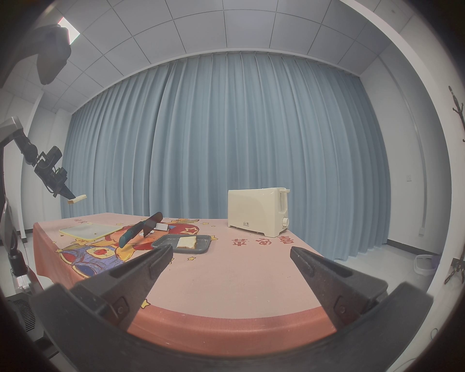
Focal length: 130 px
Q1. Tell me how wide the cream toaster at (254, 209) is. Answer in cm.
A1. 14.9 centimeters, roughly.

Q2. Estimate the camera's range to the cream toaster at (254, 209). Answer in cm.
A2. Maybe 43.0 centimeters.

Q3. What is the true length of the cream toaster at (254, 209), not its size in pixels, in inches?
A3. Around 9.3 inches, longest side.

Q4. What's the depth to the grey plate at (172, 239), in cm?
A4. Its depth is about 36.2 centimeters.

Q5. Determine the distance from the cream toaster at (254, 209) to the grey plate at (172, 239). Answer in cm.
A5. I'd say 29.0 centimeters.

